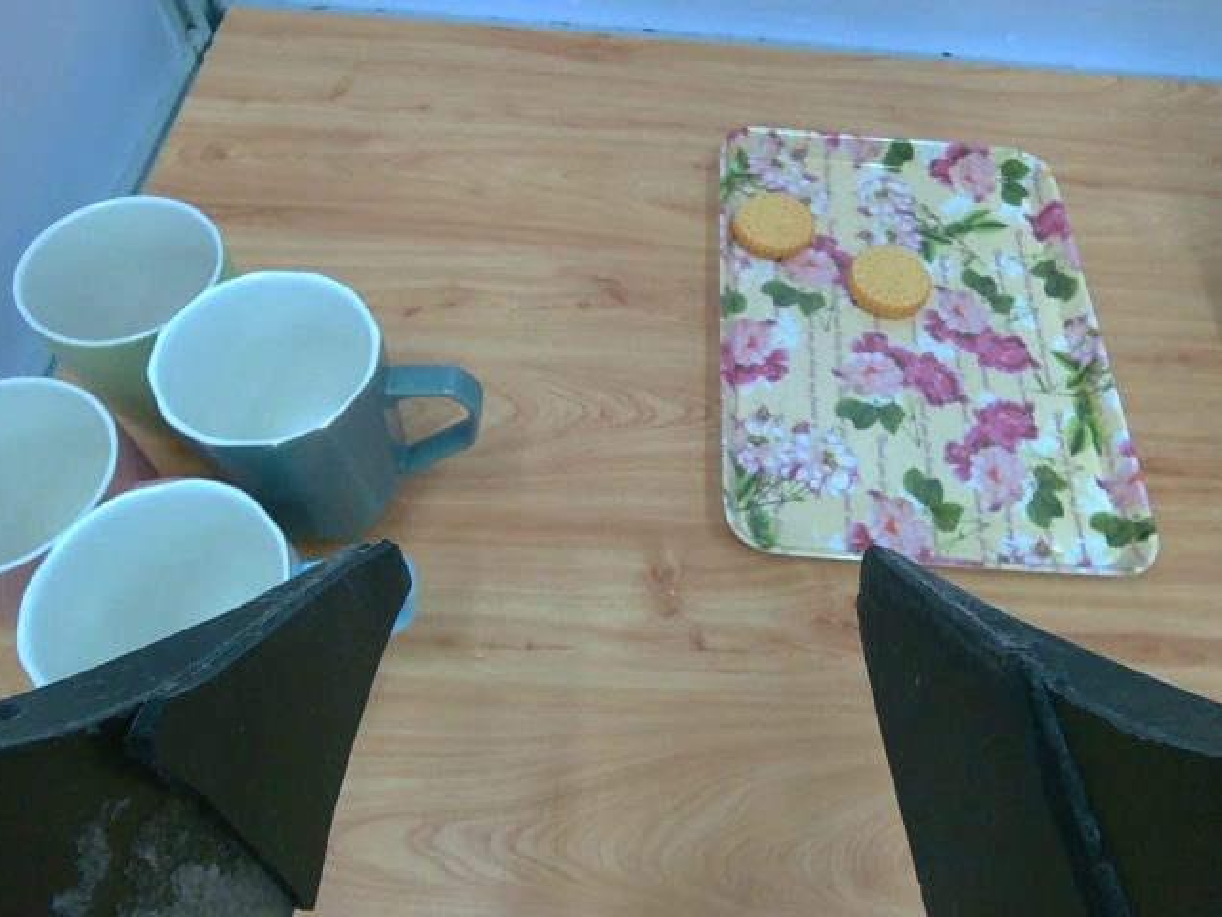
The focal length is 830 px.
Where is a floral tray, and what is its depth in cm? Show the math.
Pixel: (925, 434)
Edges: (720, 351), (1106, 351)
Size in pixels = 1106 - 720 = 386 px
Real size ≈ 21.5 cm
Depth = focal length * real size / size in pixels = 830 * 21.5 / 386 = 46.2 cm
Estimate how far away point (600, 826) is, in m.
0.336
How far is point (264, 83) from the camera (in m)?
0.547
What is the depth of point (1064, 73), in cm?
60.0
